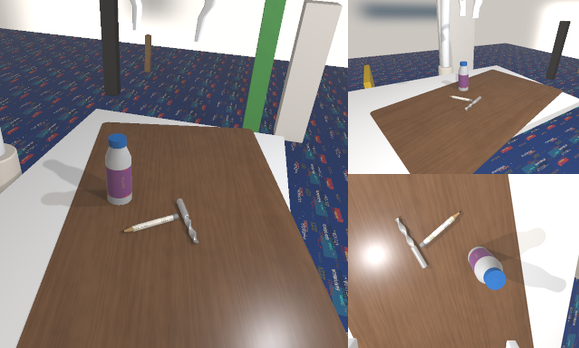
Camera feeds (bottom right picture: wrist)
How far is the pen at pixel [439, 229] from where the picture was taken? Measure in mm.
367 millimetres
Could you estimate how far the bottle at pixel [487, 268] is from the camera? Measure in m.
0.297 metres
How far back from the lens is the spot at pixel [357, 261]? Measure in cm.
37.4 centimetres
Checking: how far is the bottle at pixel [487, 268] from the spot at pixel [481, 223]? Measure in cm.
12.0 centimetres
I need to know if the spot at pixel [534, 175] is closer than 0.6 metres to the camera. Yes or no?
Yes
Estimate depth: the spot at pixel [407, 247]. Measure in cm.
37.8 centimetres
